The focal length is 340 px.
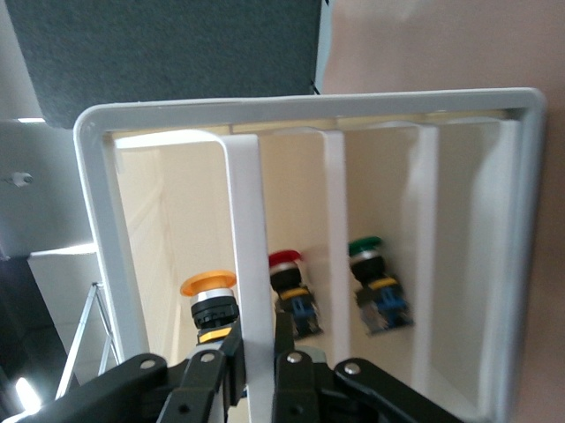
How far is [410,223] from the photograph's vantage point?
0.257 meters

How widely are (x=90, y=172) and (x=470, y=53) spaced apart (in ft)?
1.024

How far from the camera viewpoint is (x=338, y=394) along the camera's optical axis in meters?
0.106

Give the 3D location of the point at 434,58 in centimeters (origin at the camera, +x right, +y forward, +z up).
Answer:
(15.0, 34.0, 15.7)

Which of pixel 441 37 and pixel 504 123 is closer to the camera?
pixel 504 123

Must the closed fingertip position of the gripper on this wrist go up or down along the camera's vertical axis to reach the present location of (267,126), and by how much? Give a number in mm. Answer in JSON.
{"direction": "up", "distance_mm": 112}

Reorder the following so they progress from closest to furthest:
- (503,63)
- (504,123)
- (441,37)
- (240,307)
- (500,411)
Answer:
1. (240,307)
2. (504,123)
3. (503,63)
4. (500,411)
5. (441,37)

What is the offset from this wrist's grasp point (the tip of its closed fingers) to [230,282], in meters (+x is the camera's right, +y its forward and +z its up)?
(-0.041, 0.161, -0.002)

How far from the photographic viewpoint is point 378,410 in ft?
0.307

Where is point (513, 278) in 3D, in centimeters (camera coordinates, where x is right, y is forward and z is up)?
(17.6, 26.1, -4.9)

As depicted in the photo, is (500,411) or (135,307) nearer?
(135,307)

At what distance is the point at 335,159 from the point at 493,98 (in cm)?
11.4

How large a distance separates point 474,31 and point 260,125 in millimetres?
228

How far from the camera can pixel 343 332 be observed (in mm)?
236

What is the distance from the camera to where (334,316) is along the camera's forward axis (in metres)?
0.233

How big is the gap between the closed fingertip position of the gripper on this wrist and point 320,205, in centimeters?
10.4

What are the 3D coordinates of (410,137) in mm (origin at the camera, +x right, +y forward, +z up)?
(87, 239, 54)

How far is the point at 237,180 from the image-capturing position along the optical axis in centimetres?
12.6

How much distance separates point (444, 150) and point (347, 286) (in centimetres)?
14.6

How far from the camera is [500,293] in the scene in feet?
0.875

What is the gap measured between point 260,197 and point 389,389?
76 millimetres

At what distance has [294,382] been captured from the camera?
0.102m

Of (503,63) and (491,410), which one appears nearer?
(503,63)

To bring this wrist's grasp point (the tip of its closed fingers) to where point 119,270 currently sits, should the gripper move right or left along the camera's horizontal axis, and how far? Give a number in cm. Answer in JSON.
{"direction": "left", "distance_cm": 7.9}

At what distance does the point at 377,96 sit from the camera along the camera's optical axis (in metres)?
0.199

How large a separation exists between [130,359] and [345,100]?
0.164 metres

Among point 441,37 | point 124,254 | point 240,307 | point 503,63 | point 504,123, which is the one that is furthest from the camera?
point 441,37
